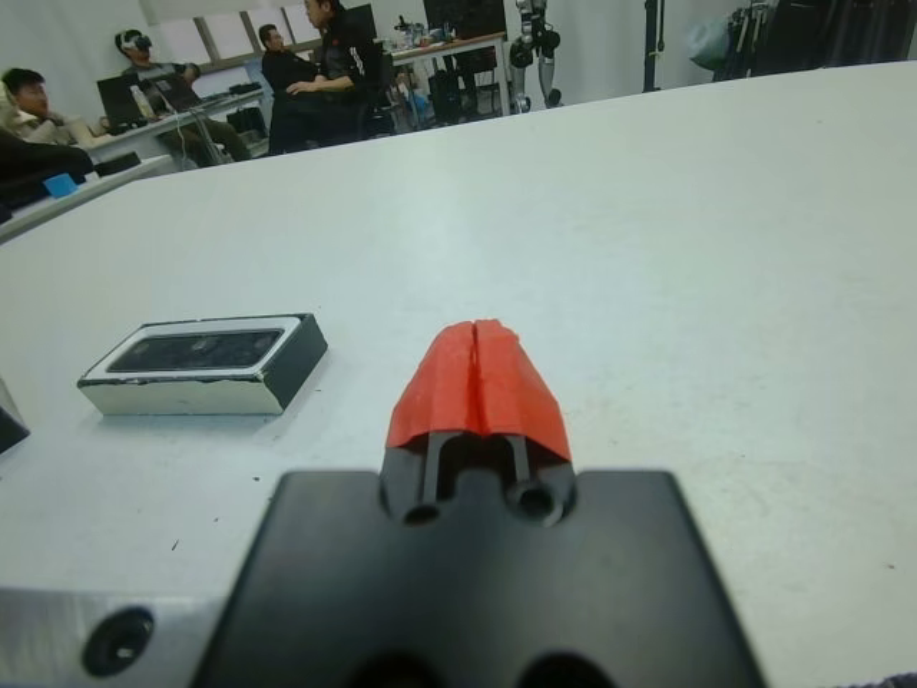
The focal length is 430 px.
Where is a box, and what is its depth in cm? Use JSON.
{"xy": [208, 376], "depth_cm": 17.9}
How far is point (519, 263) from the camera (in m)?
0.259
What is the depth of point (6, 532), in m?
0.155
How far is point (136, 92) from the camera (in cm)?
197.3
